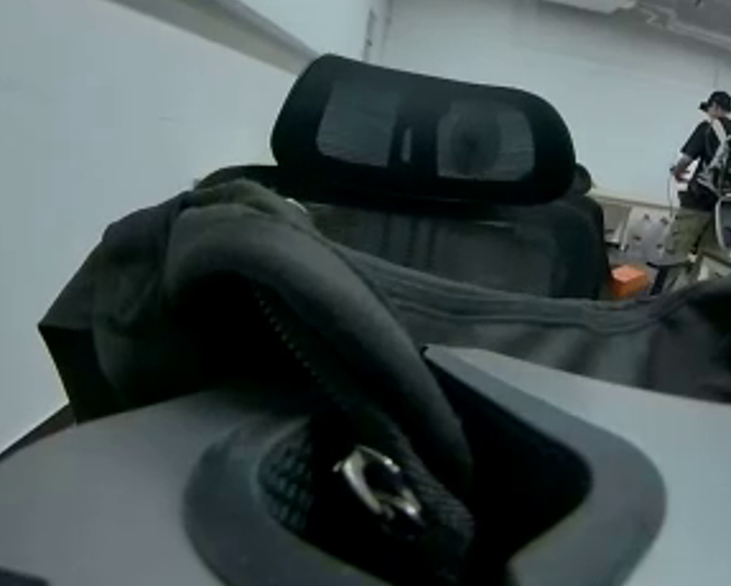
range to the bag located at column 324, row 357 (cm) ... 8.1
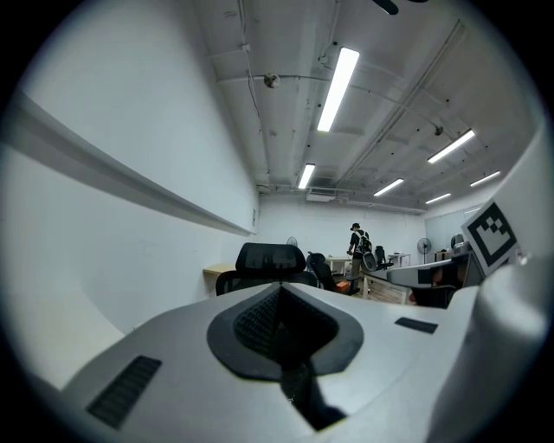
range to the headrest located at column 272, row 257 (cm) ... 65.6
